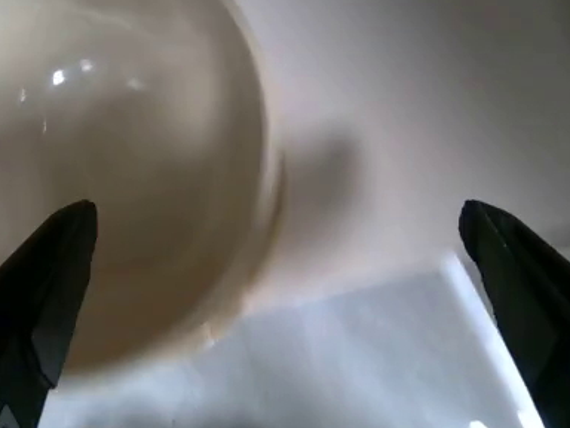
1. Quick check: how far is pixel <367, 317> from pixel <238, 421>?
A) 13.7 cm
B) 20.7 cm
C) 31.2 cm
B)
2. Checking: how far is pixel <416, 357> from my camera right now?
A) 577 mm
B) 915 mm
A)
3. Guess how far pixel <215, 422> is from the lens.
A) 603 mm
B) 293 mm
A)
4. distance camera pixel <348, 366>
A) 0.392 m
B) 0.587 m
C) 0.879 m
B)
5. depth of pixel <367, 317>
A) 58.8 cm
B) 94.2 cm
A)
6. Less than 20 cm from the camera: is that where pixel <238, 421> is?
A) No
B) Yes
A)
